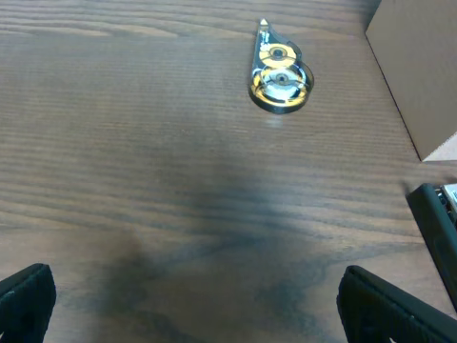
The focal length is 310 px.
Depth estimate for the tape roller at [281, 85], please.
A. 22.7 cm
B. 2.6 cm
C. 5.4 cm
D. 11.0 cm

A. 22.7 cm

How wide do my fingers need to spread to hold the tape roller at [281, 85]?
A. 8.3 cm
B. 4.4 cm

B. 4.4 cm

